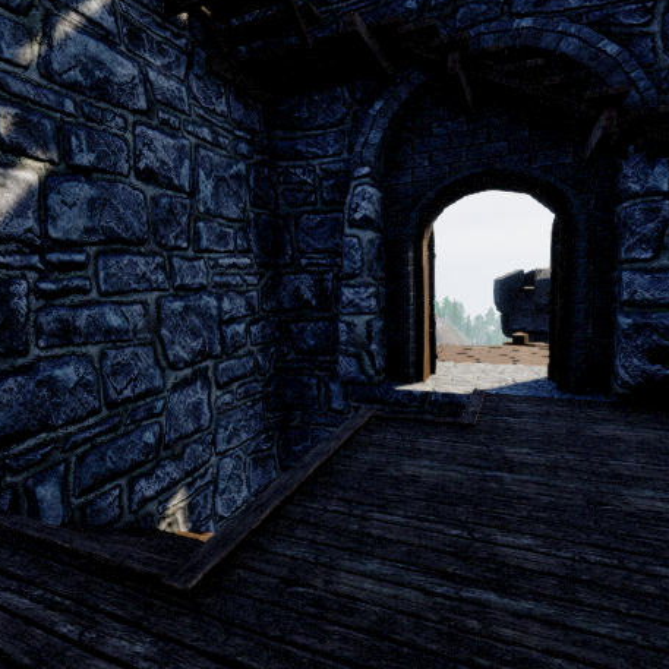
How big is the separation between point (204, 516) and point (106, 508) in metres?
1.61

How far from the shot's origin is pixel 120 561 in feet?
8.14

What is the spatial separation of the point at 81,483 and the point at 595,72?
21.8 ft

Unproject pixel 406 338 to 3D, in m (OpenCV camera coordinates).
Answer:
(0.99, 0.06, 6.76)

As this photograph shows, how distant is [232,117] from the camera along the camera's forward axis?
596 centimetres

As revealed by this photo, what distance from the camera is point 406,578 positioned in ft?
8.10

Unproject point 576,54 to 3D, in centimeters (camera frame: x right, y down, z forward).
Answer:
(260, -305, 532)

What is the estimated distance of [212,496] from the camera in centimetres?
573

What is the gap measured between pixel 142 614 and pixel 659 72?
6.61m

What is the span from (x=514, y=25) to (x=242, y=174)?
11.9ft

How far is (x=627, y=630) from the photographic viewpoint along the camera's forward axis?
84.7 inches

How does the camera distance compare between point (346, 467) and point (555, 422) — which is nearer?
point (346, 467)

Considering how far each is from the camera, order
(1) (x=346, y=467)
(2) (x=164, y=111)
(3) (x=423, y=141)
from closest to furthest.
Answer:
1. (1) (x=346, y=467)
2. (2) (x=164, y=111)
3. (3) (x=423, y=141)

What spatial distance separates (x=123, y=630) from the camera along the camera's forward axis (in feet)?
6.79

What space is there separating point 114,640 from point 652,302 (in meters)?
5.64

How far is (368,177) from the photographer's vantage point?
20.5ft

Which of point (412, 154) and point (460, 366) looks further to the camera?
point (460, 366)

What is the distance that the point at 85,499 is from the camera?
3.96 m

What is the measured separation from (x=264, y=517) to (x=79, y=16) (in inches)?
170

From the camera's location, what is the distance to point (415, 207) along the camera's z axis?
6.49 m

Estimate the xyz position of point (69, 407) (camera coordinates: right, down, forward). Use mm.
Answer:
(-2250, 618, 3786)

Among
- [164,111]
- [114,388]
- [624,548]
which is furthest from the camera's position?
[164,111]

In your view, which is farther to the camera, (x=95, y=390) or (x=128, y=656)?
(x=95, y=390)
